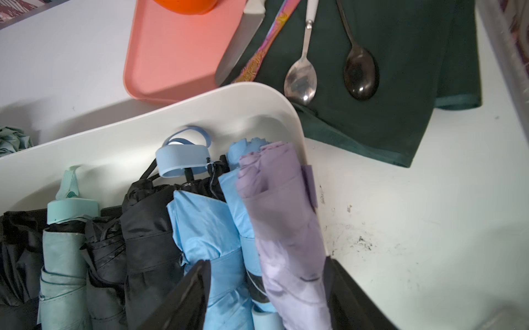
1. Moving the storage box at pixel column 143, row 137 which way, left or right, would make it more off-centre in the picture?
Left.
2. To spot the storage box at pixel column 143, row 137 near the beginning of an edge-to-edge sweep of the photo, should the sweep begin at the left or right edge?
Left.
